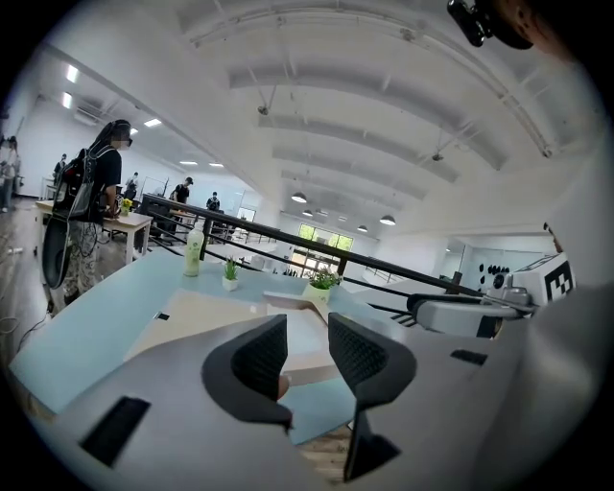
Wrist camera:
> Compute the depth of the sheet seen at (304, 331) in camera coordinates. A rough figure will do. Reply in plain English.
It's about 0.4 metres away.
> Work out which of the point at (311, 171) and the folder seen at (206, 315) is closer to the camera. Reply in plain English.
The folder seen at (206, 315) is closest.
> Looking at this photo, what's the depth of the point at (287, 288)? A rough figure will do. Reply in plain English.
Around 0.7 metres.
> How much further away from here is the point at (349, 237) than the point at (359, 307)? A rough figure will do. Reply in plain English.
by 5.7 metres
